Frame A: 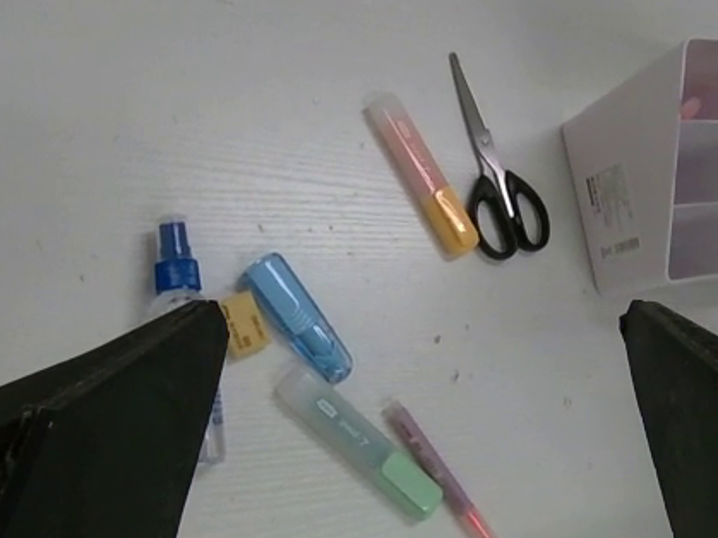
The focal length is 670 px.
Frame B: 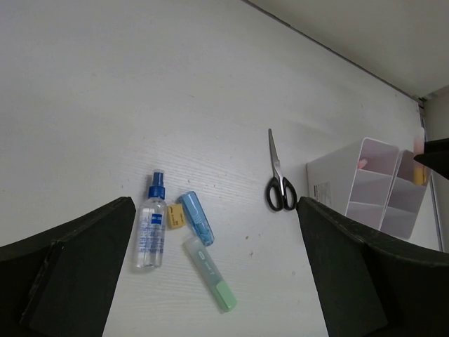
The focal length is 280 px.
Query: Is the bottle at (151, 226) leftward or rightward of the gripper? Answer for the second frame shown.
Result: left
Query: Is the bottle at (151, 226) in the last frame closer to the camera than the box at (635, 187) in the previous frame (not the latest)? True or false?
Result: True.
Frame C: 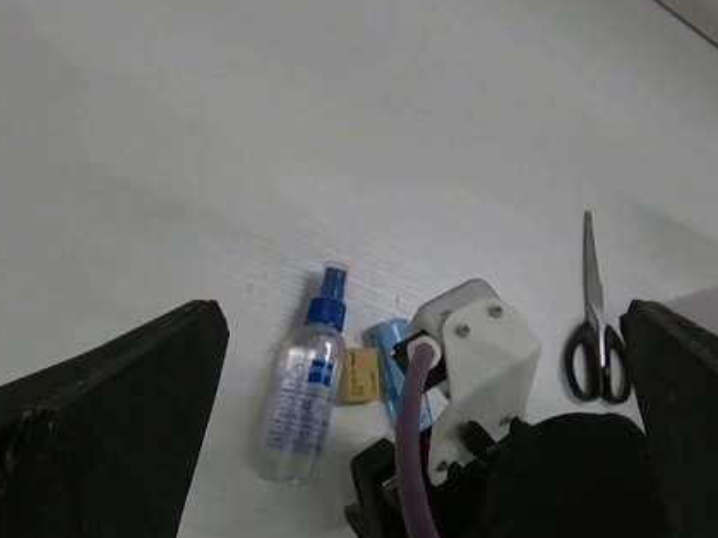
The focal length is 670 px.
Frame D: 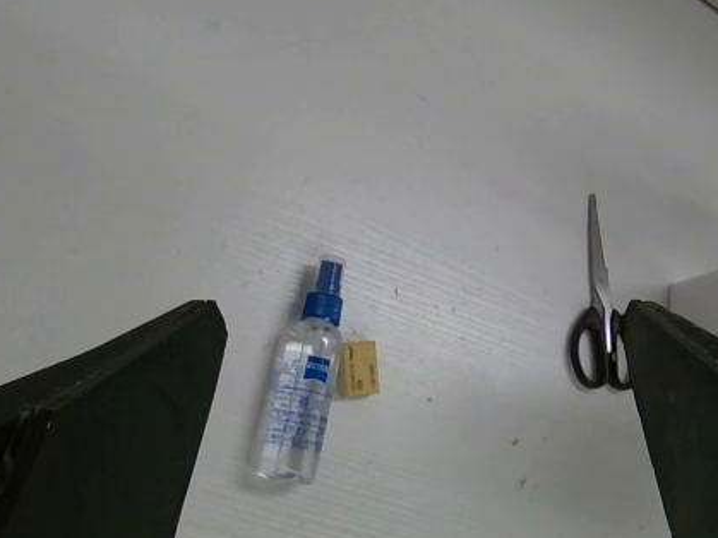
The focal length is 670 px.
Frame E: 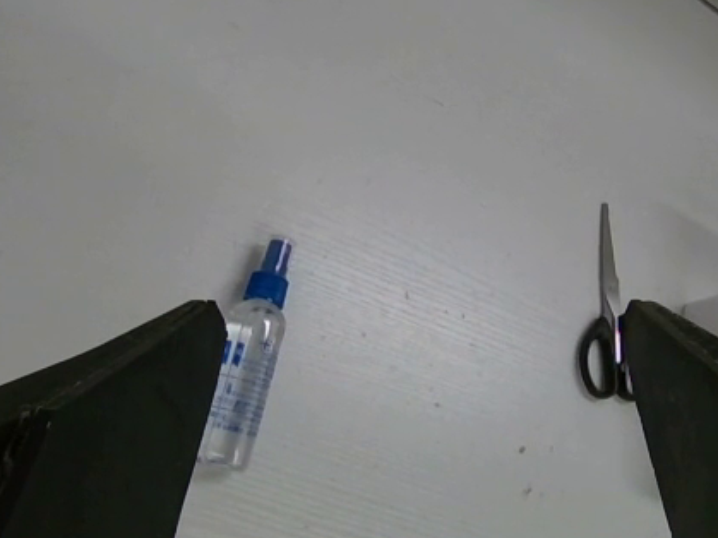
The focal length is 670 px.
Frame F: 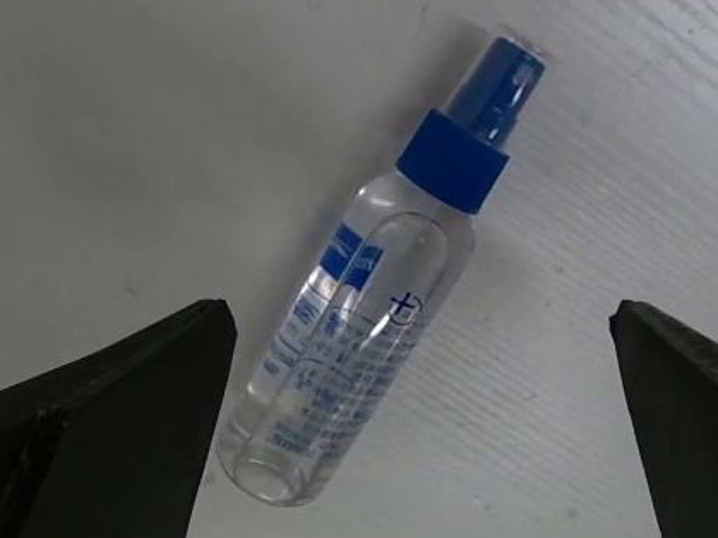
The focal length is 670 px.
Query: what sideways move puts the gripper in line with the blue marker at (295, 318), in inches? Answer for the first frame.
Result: 3.2 to the left
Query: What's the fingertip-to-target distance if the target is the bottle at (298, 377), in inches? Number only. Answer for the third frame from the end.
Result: 9.4
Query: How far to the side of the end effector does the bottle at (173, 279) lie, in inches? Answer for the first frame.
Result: 5.4 to the left
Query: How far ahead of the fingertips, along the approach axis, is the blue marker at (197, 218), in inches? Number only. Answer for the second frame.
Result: 4.7
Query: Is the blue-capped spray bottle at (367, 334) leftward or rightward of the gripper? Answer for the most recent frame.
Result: left
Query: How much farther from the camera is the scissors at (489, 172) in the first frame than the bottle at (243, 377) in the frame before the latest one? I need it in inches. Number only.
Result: 4.5
